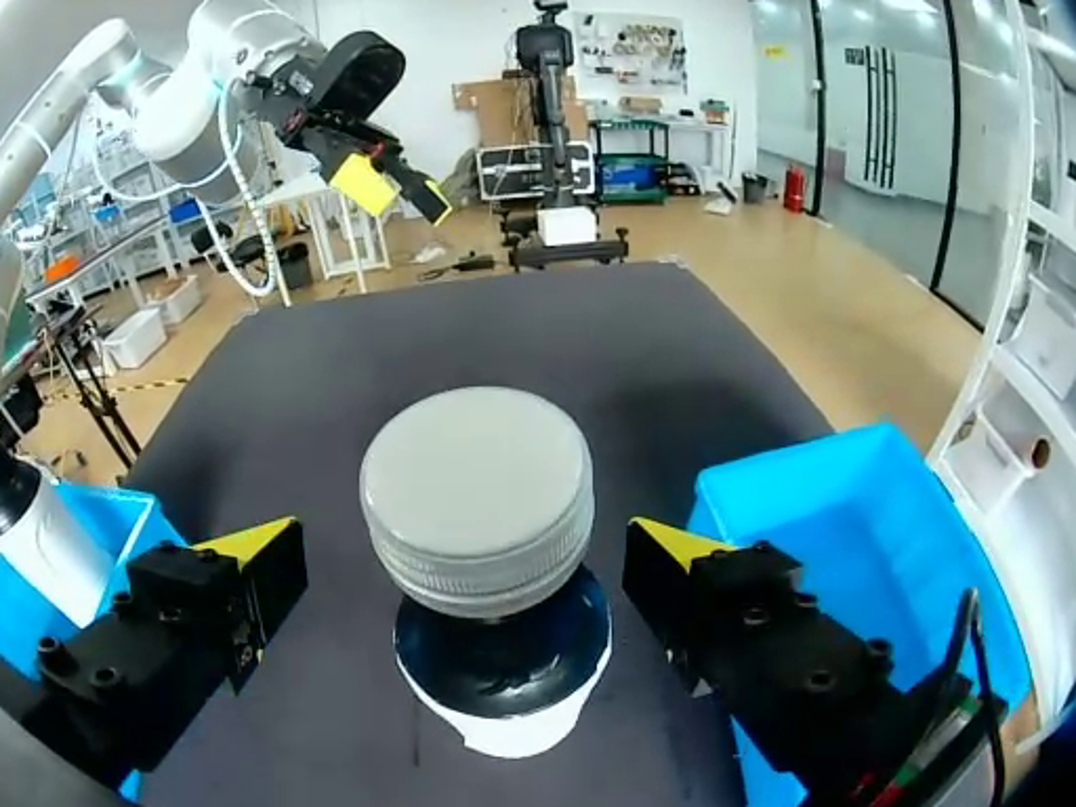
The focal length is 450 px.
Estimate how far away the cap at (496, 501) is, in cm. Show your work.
Real size: about 3.8 cm
Endpoints: (364, 510), (590, 495)
Size in pixels = sqrt((590 - 364)^2 + (510 - 495)^2) = 226 px
Depth = focal length * real size / size in pixels = 450 * 3.8 / 226 = 7.6 cm
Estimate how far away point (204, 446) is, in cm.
37.7
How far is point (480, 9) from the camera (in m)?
2.946
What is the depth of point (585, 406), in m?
0.375
